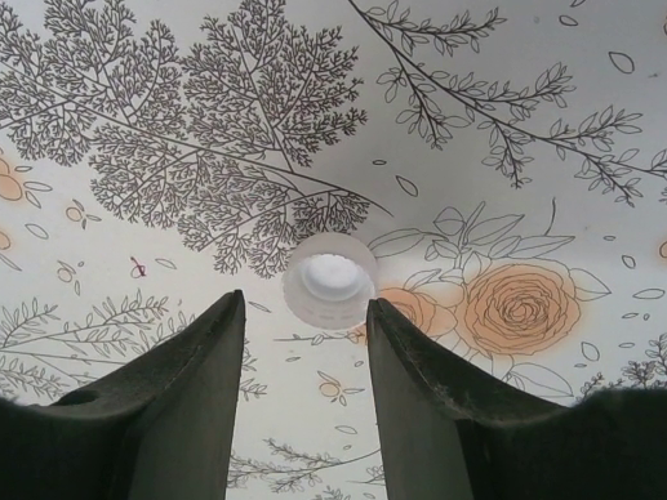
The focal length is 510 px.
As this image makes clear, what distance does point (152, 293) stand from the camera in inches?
7.31

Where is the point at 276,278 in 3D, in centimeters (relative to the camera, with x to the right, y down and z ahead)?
(-2.0, 1.0, 17.6)

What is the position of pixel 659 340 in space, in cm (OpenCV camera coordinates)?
(10.9, 3.0, 17.3)

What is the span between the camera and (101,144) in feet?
0.514

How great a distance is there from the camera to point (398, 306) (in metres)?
0.177

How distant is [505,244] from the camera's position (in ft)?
0.526

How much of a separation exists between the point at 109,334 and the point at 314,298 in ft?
0.299

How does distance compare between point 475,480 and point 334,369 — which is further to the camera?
point 334,369

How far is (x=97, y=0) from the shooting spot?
0.134 meters

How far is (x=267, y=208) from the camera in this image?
16.2cm

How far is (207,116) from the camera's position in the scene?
0.487 ft

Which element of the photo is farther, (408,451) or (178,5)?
(178,5)

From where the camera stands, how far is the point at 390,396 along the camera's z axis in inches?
4.05

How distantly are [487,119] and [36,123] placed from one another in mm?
137

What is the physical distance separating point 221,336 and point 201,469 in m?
0.028

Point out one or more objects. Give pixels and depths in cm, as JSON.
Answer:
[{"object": "small stiff whitish round cap", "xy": [330, 281], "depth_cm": 16.6}]

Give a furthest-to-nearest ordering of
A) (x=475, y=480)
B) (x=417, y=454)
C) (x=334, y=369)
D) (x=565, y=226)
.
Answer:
(x=334, y=369), (x=565, y=226), (x=417, y=454), (x=475, y=480)

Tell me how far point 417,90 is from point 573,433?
0.115m
